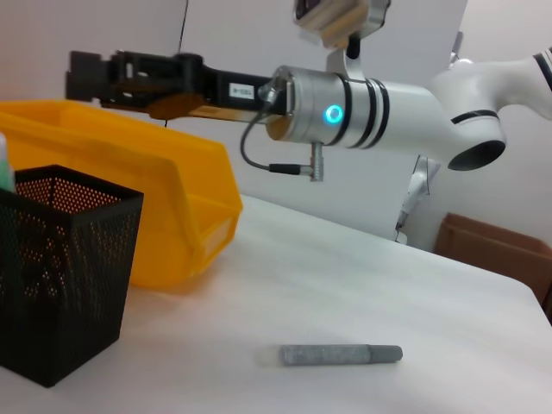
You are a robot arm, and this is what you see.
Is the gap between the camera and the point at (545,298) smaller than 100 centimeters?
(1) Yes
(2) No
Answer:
(2) No
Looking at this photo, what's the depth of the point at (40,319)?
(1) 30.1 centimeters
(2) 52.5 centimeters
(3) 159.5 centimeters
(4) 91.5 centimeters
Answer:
(1) 30.1 centimeters
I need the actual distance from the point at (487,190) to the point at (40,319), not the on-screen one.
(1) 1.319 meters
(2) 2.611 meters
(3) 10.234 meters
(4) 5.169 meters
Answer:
(2) 2.611 meters
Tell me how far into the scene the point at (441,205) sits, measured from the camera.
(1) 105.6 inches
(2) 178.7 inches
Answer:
(1) 105.6 inches
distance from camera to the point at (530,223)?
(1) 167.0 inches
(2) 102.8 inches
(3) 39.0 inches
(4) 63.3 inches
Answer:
(2) 102.8 inches
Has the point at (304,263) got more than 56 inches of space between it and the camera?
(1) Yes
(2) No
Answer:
(2) No
